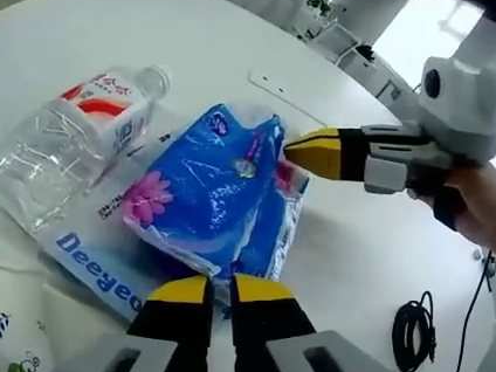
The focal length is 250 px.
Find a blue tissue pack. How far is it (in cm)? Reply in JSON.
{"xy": [217, 204], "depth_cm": 14.1}
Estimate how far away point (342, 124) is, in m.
0.46
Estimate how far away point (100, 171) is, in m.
0.14
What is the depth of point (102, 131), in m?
0.13
